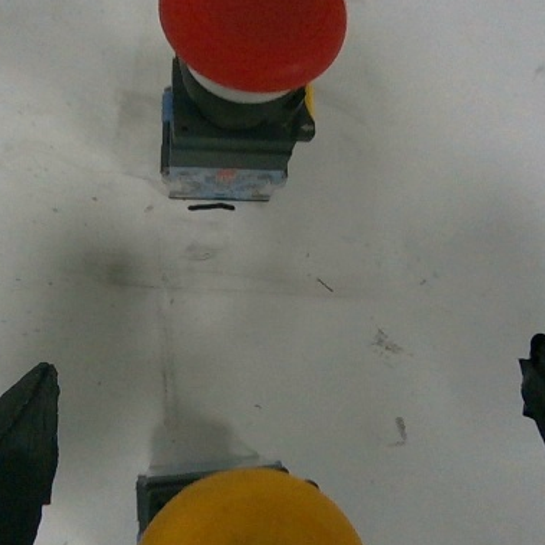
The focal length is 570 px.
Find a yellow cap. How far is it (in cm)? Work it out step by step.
Location: (253, 521)
Endpoints: (153, 521), (348, 521)
Size in the image = 348 - 153 = 195 px
Physical size: about 3.1 cm
Depth = focal length * physical size / size in the image = 570 * 3.1 / 195 = 9.1 cm
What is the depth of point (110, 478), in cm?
15.6
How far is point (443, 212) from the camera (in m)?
0.190
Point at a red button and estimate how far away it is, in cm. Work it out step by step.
Location: (253, 13)
Endpoints: (160, 10), (345, 10)
Size in the image = 345 - 160 = 185 px
Physical size: about 3.7 cm
Depth = focal length * physical size / size in the image = 570 * 3.7 / 185 = 11.4 cm
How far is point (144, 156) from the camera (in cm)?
18.5
